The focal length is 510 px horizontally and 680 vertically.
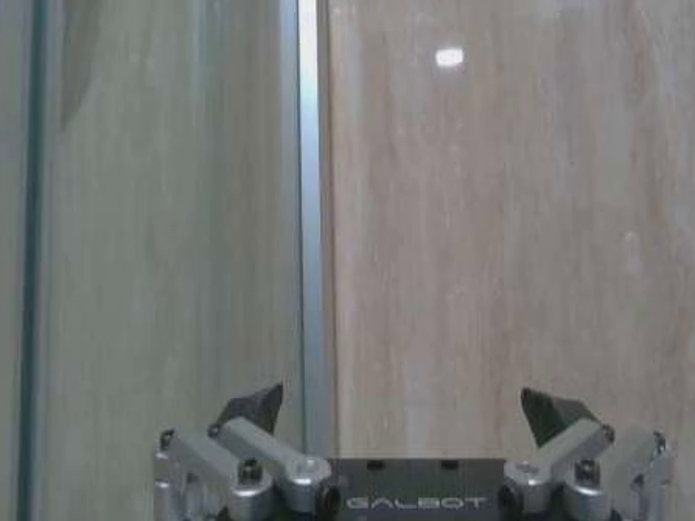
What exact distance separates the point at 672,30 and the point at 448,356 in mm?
379

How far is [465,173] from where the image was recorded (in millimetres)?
609

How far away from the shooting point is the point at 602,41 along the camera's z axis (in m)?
0.559

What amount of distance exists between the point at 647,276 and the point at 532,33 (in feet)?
0.820

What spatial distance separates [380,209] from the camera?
25.24 inches

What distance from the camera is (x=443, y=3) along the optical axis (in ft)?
2.025

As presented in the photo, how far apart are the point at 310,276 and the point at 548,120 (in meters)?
0.315

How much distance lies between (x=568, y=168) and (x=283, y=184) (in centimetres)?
33.5

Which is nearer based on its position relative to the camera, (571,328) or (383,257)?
(571,328)

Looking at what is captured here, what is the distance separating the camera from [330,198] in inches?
24.50

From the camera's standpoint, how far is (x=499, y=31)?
1.970 ft

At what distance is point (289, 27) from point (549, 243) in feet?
1.185

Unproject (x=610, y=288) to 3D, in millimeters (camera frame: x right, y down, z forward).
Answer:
(294, 24, 547)

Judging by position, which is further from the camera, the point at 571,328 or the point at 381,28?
the point at 381,28

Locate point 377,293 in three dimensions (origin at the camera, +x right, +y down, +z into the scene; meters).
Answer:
(0.036, 0.031, 0.631)

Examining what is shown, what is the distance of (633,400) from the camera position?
1.735ft

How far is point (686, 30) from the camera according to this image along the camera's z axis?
53.5 centimetres

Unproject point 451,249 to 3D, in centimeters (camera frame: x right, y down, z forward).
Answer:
(12.6, -0.9, 60.8)

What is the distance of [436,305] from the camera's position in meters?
0.606
